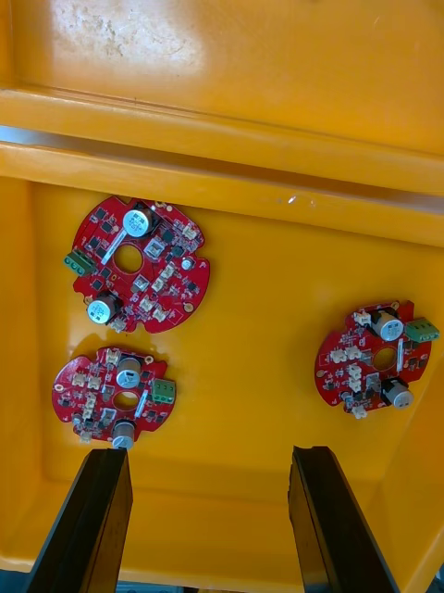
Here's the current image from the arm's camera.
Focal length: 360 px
<question>Depth comparison between the spot at pixel (262,83) and the spot at pixel (208,199): which is farther?
Options: the spot at pixel (208,199) | the spot at pixel (262,83)</question>
<answer>the spot at pixel (262,83)</answer>
<question>depth of the spot at pixel (64,467)
Options: 10.2 cm | 5.7 cm | 18.1 cm | 32.1 cm</question>
<answer>32.1 cm</answer>
<question>Between the spot at pixel (154,258) and the spot at pixel (150,223), what's the distance?
Options: 2.5 cm | 3.7 cm | 7.8 cm | 5.3 cm</question>
<answer>2.5 cm</answer>
<question>How far is the spot at pixel (376,264) away from the spot at pixel (64,467)?
Options: 30.9 cm | 51.5 cm</question>
<answer>30.9 cm</answer>
<question>For this image, determine the depth of the spot at pixel (376,264).
Options: 24.3 cm | 44.2 cm</question>
<answer>24.3 cm</answer>
<question>Does the spot at pixel (148,579) fall at a range of less than 40 cm from the camera?
Options: Yes | No</question>
<answer>Yes</answer>
